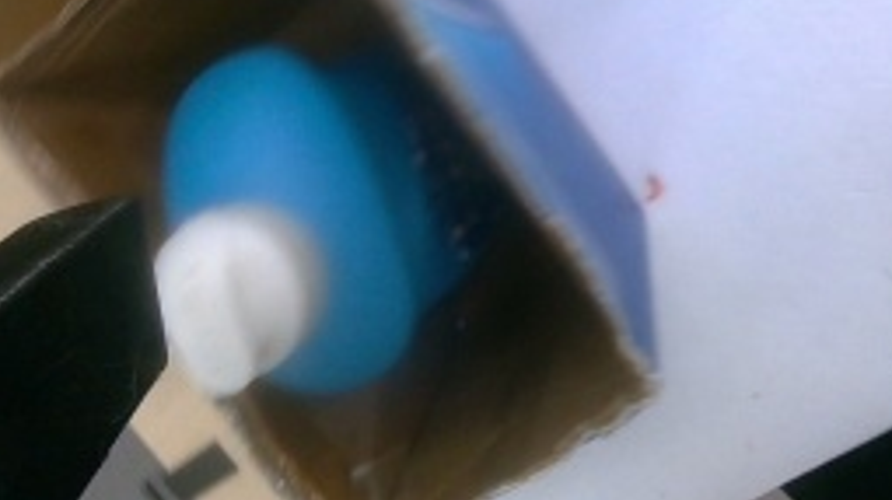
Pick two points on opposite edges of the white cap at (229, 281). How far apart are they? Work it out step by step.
True size ≈ 3.1 cm
Edge pixels: (186, 225), (285, 356)
Apparent size = √((285 - 186)² + (356 - 225)²) = 164 px
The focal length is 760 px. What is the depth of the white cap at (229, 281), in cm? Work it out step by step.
Depth = focal length × true size / apparent size = 760 × 3.1 / 164 = 14.4 cm
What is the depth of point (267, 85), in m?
0.171
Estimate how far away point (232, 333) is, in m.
0.136
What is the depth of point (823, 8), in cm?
29.1
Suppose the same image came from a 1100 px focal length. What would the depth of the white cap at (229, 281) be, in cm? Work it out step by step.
Depth = focal length × true size / apparent size = 1100 × 3.1 / 164 = 20.8 cm
